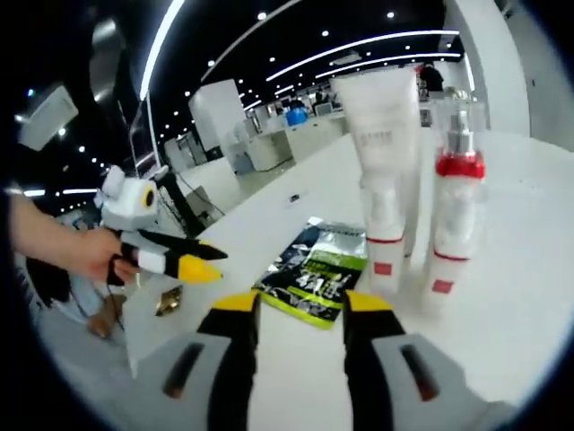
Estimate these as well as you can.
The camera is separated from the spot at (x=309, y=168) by 0.6 m.
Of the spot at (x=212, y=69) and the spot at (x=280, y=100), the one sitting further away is the spot at (x=280, y=100).
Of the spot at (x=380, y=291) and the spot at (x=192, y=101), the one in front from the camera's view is the spot at (x=380, y=291).
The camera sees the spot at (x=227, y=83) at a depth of 3.8 m.
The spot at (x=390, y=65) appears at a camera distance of 3.8 m.
